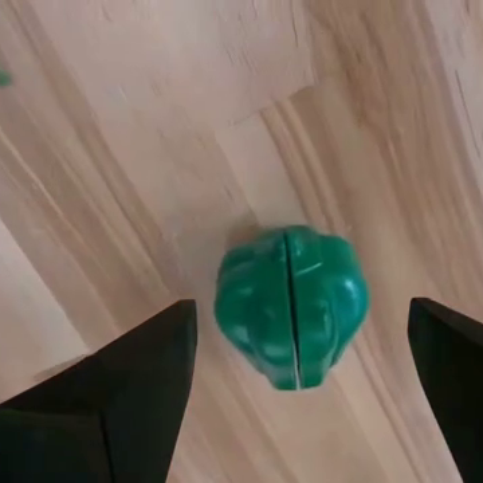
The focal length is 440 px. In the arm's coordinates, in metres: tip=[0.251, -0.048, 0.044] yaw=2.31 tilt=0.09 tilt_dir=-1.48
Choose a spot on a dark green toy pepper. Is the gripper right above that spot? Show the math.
Dark green toy pepper: pixel (293, 293)
Where the gripper would land: (309, 289)
Offset right in the image ~ -0.005 m
Offset up in the image ~ -0.001 m
Image right, in the arm's axes = (cos(yaw), sin(yaw)) = (cos(2.31), sin(2.31)) = (-0.674, 0.739)
Image up, in the arm's axes = (-sin(yaw), cos(yaw)) = (-0.739, -0.674)
Move = offset right * image right + offset up * image up = -0.005 * (-0.674, 0.739) + (-0.001) * (-0.739, -0.674) = (0.004, -0.003) m
New position = tip + move = (0.251, -0.048) + (0.004, -0.003) = (0.255, -0.051) m
Distance to move = sqrt(0.004**2 + (-0.003)**2) = 0.005 m
Lined up (within 0.02 m)? 0.005 < 0.02, so yes
